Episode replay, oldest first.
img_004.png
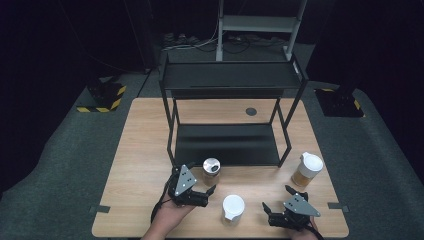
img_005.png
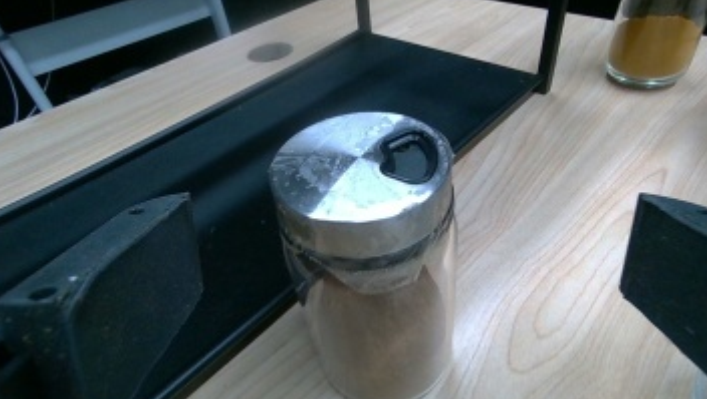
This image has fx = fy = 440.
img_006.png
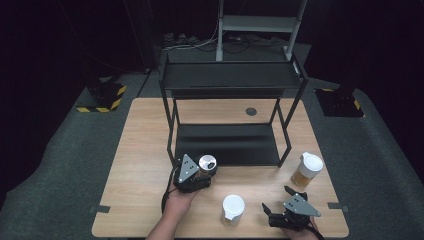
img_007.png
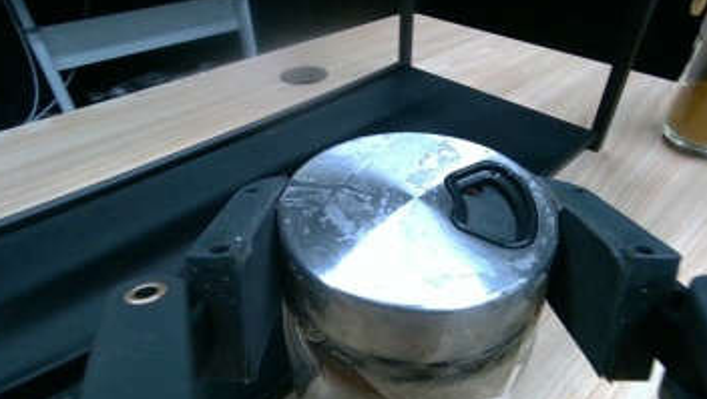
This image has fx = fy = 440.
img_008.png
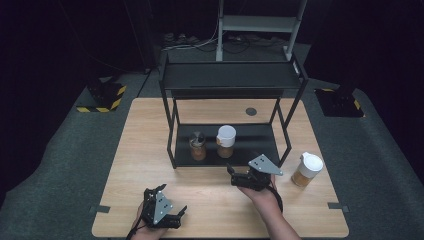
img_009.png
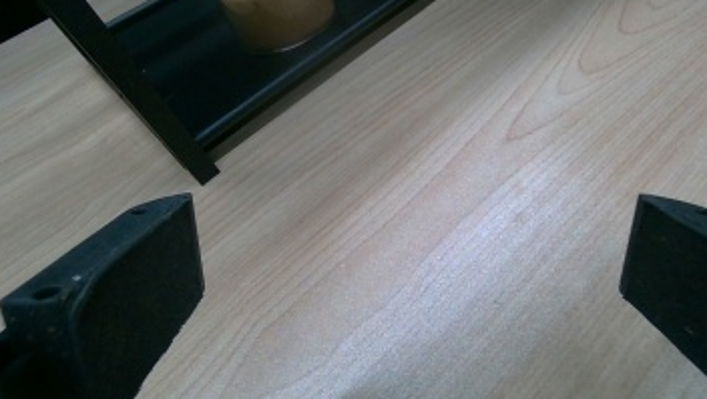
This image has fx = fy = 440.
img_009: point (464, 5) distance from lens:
20.7 cm
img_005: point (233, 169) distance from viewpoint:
25.0 cm
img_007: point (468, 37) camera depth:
46.1 cm
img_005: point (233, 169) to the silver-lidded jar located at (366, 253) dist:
16.6 cm
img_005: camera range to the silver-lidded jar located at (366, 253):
10.3 cm
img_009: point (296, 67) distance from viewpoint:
18.7 cm
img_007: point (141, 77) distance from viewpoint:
225.7 cm
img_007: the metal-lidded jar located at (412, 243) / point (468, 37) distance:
44.0 cm
